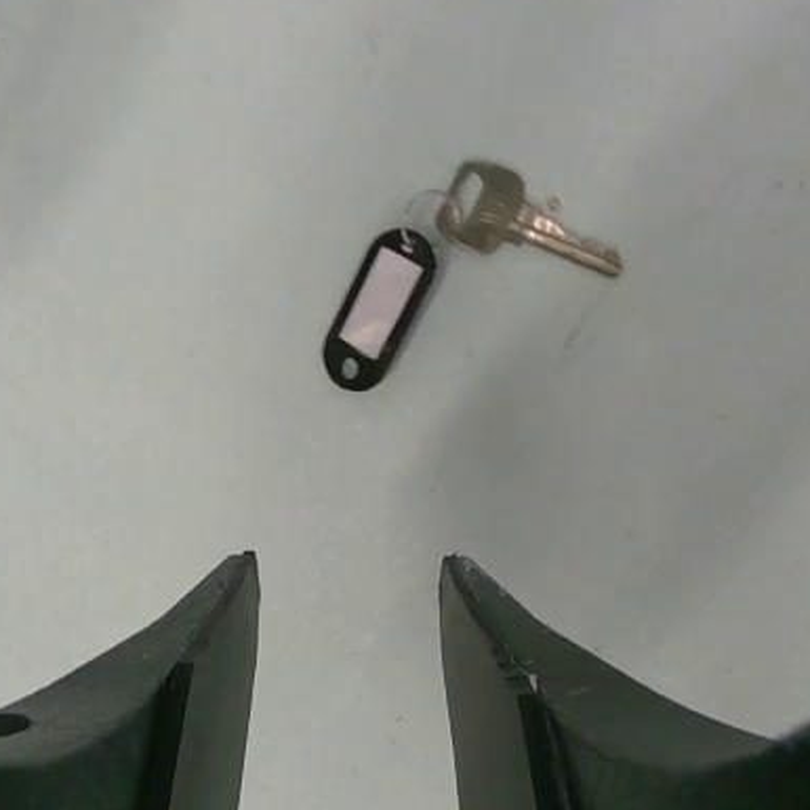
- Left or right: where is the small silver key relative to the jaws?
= right
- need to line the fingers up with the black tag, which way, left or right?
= right
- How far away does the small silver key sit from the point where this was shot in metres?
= 0.227
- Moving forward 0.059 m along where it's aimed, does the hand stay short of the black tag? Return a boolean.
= True
